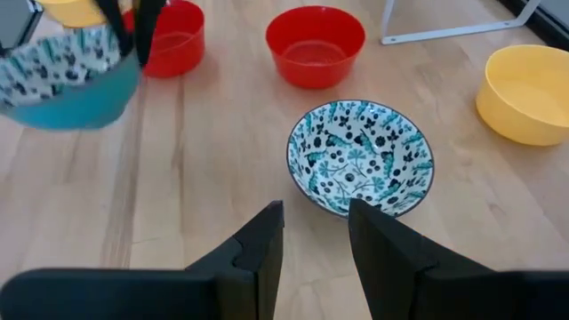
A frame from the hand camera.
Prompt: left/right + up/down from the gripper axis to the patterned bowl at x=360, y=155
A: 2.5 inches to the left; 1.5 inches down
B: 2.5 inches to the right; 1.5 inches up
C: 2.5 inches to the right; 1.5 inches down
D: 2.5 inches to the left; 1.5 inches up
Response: C

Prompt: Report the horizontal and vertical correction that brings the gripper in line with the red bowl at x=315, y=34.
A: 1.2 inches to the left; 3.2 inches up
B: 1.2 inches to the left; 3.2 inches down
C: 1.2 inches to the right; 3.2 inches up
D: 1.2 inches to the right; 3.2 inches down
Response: C

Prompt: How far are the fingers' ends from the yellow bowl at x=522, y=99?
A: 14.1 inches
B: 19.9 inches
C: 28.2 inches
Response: A

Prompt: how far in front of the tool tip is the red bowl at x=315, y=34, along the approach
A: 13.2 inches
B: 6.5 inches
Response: A

